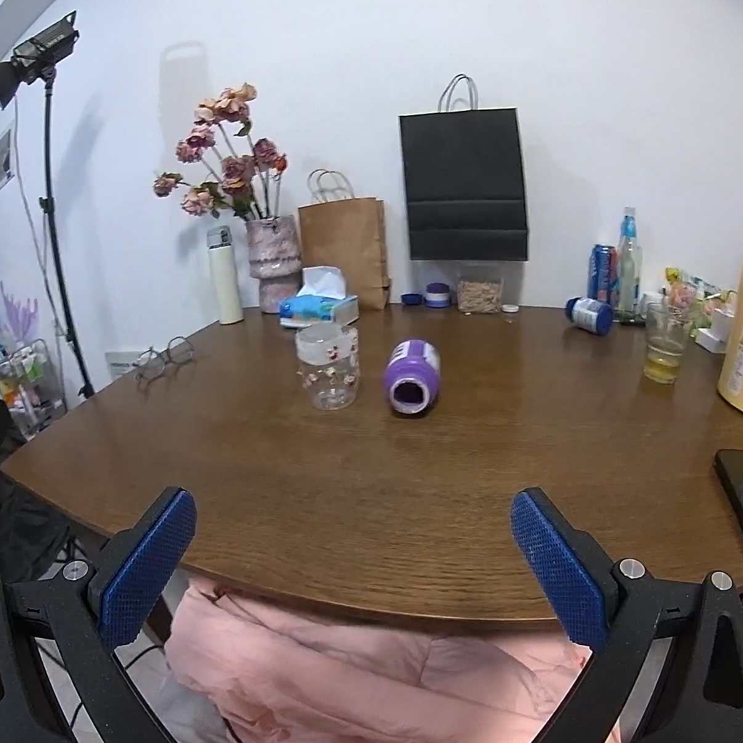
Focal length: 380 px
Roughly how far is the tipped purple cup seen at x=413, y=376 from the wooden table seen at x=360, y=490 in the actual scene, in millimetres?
140 millimeters
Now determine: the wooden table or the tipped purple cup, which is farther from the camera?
the tipped purple cup
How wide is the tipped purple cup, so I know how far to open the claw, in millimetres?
64 millimeters
